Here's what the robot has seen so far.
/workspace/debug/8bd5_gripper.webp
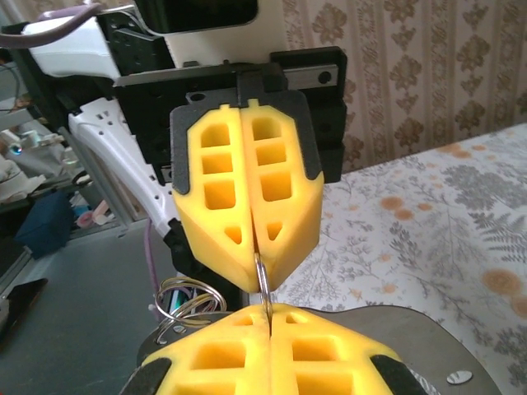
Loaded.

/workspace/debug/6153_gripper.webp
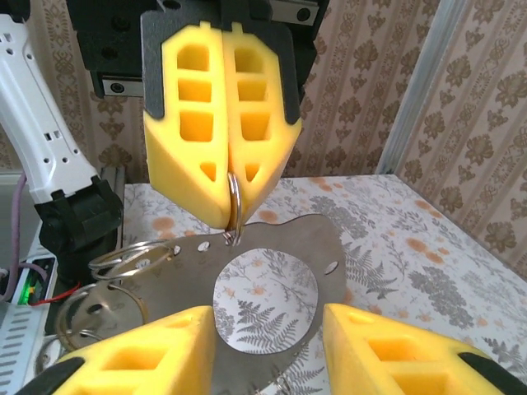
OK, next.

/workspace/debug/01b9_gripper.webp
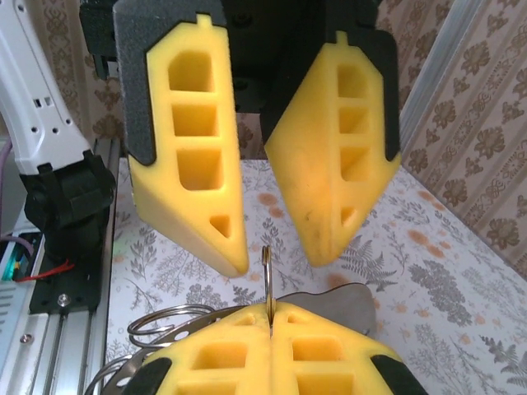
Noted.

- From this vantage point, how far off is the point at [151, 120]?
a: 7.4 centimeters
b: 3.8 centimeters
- a
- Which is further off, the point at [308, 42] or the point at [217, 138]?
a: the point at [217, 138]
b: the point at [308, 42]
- b
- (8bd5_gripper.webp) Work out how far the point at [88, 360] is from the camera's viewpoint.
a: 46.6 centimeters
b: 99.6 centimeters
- a
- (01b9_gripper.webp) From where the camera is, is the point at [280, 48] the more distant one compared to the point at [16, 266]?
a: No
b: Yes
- a
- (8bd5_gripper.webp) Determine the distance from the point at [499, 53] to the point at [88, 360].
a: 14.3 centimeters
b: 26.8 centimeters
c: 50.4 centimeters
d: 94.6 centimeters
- d
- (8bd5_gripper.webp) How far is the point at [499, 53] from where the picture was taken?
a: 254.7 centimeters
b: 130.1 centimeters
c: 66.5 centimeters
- c
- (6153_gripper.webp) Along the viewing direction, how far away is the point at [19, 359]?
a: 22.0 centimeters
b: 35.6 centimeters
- b
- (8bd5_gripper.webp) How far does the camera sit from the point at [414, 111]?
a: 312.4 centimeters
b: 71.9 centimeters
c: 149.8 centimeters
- b
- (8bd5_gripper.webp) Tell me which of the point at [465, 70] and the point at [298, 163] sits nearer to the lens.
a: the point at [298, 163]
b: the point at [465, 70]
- a
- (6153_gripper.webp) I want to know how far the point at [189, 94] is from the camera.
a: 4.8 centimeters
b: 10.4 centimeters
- b
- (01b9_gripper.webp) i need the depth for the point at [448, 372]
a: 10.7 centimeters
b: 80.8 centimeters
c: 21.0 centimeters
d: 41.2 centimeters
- d
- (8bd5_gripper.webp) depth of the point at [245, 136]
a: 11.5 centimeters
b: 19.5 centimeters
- a
